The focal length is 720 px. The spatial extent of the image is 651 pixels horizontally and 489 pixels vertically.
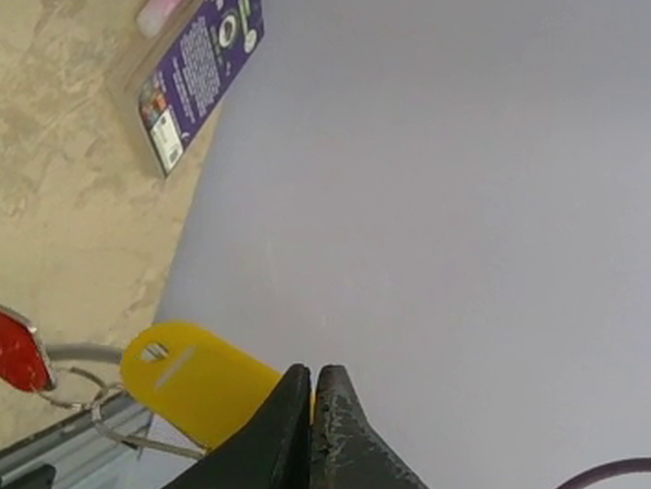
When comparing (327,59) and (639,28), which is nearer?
(639,28)

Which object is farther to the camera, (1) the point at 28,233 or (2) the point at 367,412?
(2) the point at 367,412

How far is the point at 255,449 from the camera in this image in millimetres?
92

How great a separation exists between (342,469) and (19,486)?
65.3 cm

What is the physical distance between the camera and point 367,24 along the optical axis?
770 millimetres

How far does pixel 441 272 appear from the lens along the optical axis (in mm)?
767

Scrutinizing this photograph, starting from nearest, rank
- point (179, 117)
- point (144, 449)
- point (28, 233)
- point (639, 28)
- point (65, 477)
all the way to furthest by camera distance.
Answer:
point (28, 233) < point (179, 117) < point (639, 28) < point (65, 477) < point (144, 449)

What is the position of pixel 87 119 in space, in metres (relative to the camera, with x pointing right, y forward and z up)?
(-0.183, 0.560, 0.097)

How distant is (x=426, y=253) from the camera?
77.0cm

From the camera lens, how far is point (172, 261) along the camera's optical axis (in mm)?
848

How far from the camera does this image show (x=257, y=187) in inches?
32.11

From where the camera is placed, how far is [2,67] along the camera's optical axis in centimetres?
45.8

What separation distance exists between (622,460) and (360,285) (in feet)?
1.080

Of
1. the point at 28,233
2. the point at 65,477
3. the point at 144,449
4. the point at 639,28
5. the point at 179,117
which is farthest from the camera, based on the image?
the point at 144,449

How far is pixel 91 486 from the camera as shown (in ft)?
2.648

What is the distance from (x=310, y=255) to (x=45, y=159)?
34.1 centimetres

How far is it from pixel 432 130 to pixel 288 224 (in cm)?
19.0

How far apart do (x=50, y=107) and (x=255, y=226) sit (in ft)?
1.095

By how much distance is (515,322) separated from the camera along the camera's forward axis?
0.748m

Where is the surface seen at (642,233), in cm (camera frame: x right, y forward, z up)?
(32.0, 70.9, 1.1)

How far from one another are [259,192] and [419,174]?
18.3 centimetres

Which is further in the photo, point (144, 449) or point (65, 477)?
point (144, 449)

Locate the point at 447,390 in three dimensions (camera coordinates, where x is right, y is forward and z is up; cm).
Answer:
(13.2, 77.3, -15.8)
